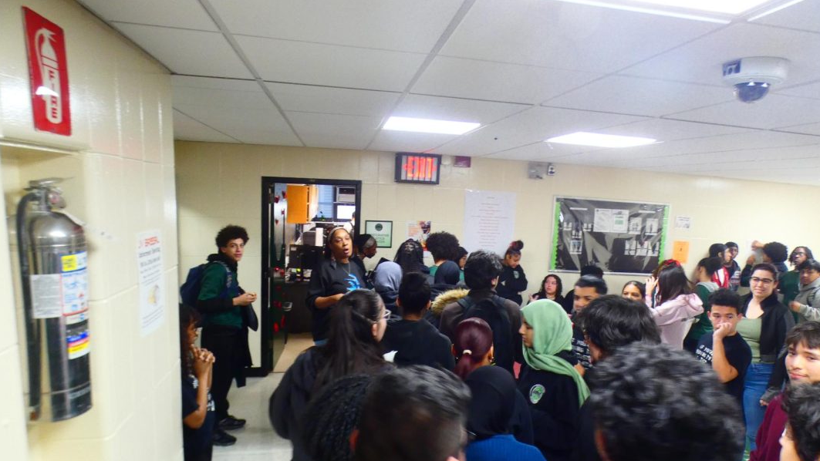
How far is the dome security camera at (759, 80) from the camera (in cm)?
151.2
